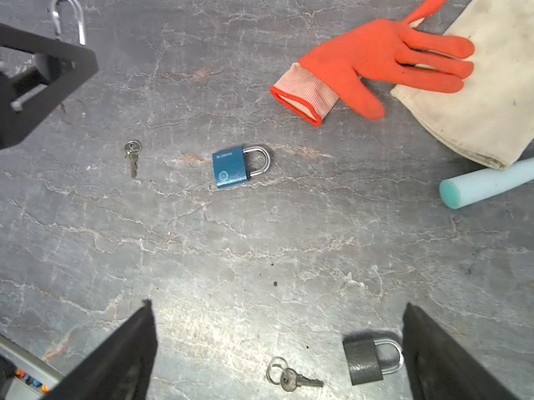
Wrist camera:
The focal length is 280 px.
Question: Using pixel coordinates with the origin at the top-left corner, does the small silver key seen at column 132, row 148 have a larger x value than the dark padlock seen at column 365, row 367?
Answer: no

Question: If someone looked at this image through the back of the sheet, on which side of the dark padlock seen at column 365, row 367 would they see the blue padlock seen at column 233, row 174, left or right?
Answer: right

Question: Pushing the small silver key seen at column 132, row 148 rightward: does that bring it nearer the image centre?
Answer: yes

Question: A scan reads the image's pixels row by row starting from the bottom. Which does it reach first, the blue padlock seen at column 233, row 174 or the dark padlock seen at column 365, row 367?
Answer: the dark padlock

